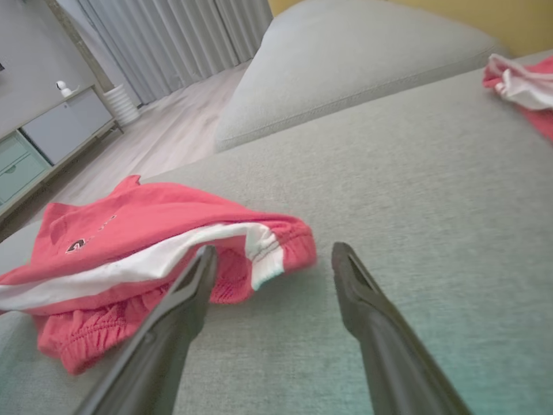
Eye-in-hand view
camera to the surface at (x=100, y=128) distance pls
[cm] 259.0cm
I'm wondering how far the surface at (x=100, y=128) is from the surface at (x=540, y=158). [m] 3.070m
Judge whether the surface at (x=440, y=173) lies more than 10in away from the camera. no
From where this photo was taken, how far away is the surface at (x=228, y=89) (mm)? 2573mm
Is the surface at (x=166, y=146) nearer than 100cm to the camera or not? no
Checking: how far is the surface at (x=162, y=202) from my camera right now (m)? 0.256m
